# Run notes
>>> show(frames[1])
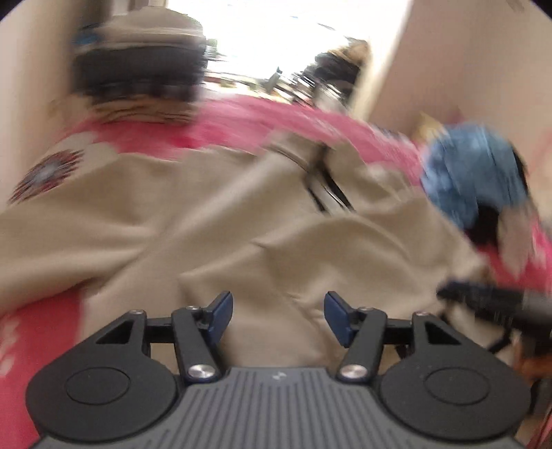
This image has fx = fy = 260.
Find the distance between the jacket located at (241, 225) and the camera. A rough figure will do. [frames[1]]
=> 253 mm.
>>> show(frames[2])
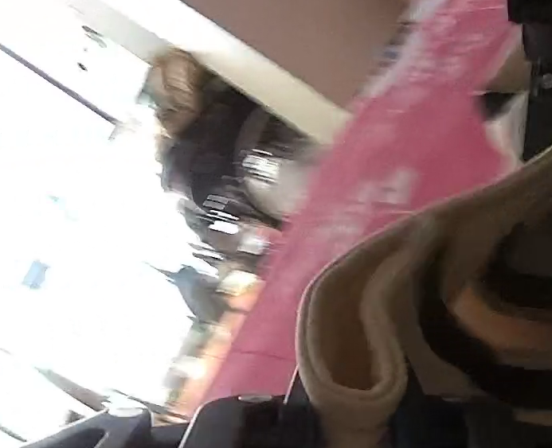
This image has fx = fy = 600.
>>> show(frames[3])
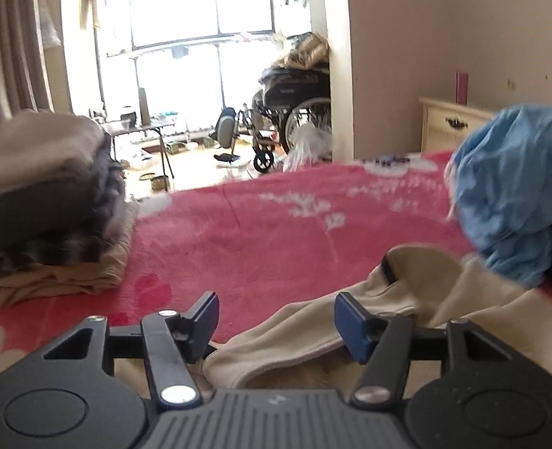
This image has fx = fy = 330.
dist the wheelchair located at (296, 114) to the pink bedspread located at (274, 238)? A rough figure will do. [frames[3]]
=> 1685 mm.
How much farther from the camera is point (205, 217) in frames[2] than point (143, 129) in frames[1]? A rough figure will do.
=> 1685 mm.
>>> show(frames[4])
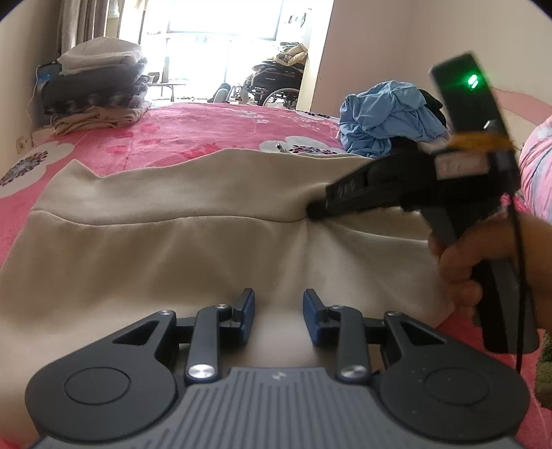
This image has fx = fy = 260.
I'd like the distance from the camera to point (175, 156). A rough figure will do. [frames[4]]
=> 354 mm.
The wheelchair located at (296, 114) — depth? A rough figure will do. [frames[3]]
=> 1993 mm.
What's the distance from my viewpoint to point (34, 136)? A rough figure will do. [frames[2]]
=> 3116 mm.
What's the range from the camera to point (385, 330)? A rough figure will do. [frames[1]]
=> 87 mm.
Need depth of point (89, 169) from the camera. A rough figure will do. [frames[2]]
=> 3148 mm.
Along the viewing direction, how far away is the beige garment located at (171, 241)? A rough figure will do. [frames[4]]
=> 153 mm.
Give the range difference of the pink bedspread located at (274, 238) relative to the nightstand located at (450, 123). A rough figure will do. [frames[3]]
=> -896 mm.
